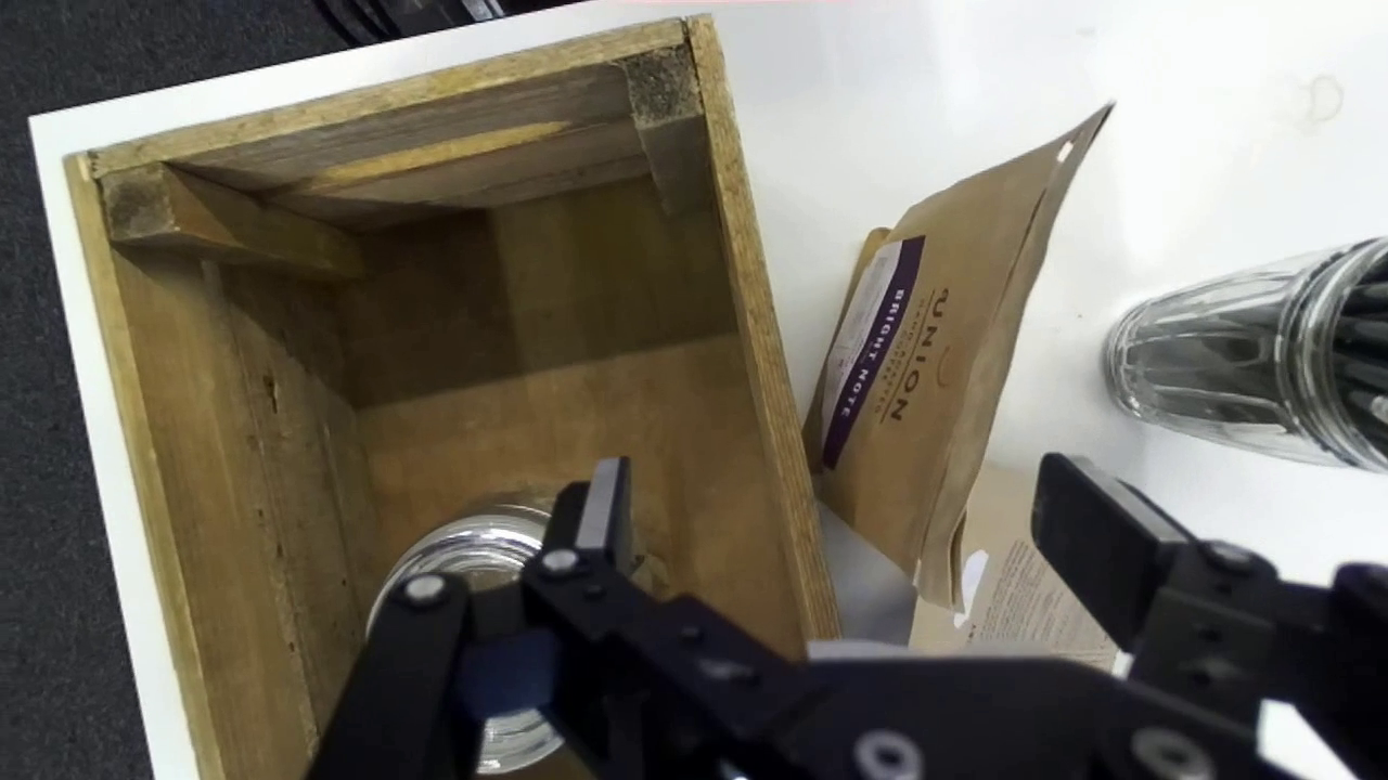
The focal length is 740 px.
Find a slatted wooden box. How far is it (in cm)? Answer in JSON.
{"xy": [426, 267], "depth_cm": 37.7}
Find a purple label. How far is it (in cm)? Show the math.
Position in the image: (889, 317)
Edge pixels: (826, 465), (921, 236)
Apparent size = √((921 - 826)² + (465 - 236)²) = 248 px
Physical size ≈ 9.4 cm
Distance from the camera = focal length · physical size / apparent size = 740 · 9.4 / 248 = 28.0 cm
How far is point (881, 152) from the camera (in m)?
0.368
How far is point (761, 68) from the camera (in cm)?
37.0
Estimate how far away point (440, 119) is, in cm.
25.3
